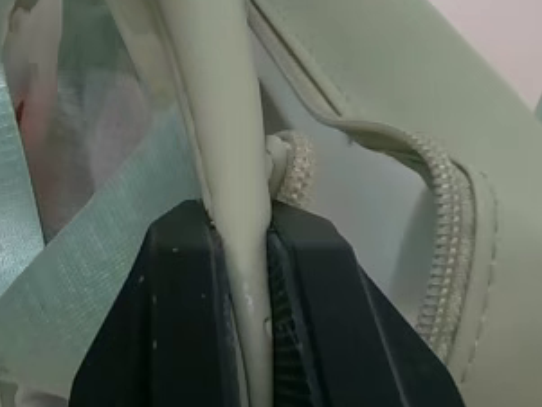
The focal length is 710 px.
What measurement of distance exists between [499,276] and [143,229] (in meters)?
0.051

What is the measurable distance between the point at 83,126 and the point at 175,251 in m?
0.101

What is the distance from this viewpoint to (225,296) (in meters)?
0.073

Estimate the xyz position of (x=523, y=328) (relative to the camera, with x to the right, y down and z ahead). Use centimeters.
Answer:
(3.3, 1.6, 10.1)

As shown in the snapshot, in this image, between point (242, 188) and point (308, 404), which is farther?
point (242, 188)

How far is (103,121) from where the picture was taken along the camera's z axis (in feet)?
0.528

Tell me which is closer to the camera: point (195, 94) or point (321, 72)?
point (195, 94)

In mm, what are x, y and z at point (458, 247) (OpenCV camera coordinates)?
(24, 6, 99)

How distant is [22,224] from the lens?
0.172 meters

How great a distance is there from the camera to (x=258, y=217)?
0.087m

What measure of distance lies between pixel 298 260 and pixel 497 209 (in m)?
0.039

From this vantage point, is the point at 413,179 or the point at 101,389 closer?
the point at 101,389

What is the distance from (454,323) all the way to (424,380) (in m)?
0.028

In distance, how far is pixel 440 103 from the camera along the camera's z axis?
12.5 cm

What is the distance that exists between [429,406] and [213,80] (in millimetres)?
51

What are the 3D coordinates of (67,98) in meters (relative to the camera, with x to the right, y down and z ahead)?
(-0.052, -0.027, 0.177)

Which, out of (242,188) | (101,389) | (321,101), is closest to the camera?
(101,389)

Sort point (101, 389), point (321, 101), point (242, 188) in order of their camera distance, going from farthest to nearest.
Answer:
point (321, 101)
point (242, 188)
point (101, 389)

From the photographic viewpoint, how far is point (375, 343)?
7.1cm

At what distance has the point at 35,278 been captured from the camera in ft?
0.401

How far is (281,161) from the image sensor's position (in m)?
0.099

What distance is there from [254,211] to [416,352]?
0.025 meters

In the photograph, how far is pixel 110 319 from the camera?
2.82 inches
